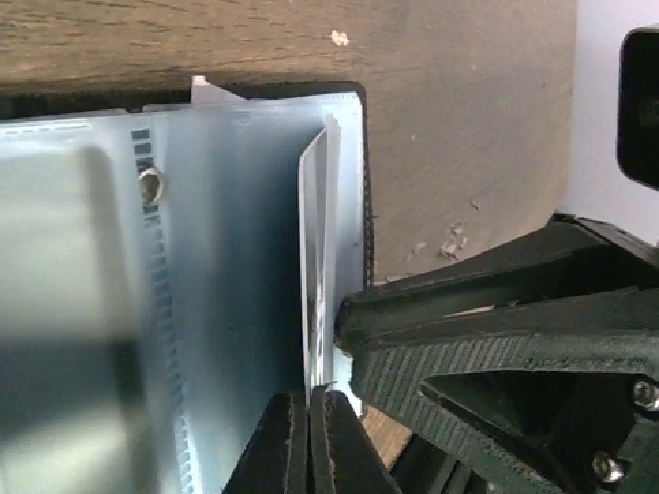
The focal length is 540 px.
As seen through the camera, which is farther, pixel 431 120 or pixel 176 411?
pixel 431 120

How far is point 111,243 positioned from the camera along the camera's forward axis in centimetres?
7.4

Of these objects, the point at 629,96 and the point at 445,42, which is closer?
the point at 629,96

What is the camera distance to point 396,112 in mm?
180

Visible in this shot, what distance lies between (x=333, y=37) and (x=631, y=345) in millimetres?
102

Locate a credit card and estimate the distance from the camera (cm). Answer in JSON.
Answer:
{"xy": [314, 212], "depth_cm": 11.9}

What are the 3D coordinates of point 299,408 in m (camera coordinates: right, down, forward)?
(-0.005, 0.025, 0.084)

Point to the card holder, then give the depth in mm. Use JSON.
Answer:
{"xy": [68, 307], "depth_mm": 69}

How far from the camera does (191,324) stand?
0.093 m

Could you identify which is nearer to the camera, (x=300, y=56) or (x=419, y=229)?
(x=300, y=56)

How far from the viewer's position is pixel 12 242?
0.062 m

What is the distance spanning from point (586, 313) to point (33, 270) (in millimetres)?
111

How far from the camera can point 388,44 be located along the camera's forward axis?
0.170 m

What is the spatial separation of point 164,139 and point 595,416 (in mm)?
117

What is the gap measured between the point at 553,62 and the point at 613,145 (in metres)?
0.201

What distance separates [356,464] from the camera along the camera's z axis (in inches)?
2.63

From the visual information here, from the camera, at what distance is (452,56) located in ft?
0.735

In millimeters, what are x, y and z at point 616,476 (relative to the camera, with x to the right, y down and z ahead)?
(66, 53, 127)

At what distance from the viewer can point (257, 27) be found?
11.4 cm
